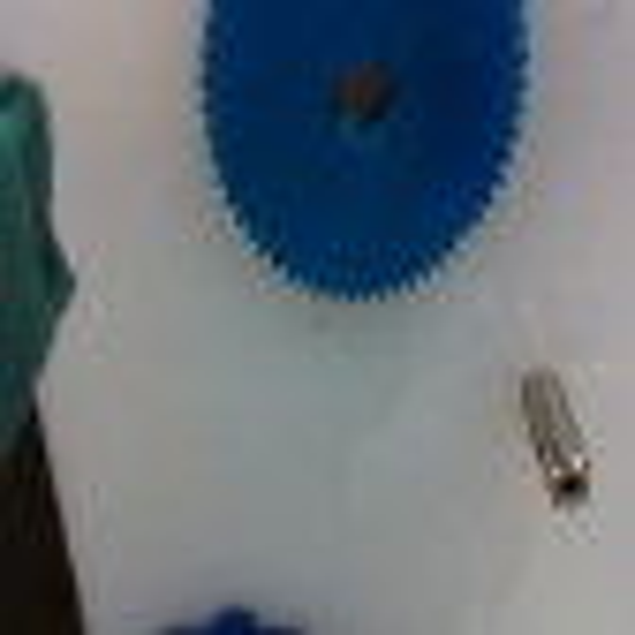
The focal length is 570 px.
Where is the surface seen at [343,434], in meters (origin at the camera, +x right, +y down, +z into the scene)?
(0.012, 0.061, 0.299)

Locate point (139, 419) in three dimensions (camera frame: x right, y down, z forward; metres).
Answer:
(-0.099, 0.055, 0.302)

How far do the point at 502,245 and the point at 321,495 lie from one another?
0.545 ft

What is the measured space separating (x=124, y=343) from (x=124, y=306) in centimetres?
2.1

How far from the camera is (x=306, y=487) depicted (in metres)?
0.31

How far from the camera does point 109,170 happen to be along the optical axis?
26.0 cm

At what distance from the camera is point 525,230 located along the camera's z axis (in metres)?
0.27

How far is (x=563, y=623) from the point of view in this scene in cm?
34.6

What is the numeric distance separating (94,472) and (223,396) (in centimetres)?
10.0

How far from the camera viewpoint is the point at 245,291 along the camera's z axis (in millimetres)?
273

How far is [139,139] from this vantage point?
0.25 m

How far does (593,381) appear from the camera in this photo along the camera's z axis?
0.951ft

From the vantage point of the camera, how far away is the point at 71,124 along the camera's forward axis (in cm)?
25.4

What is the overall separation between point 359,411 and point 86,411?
0.15 m

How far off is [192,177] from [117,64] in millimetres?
65

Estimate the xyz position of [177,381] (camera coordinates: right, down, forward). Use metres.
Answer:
(-0.074, 0.033, 0.291)

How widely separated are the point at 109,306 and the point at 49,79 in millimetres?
116

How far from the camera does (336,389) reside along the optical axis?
0.29 meters
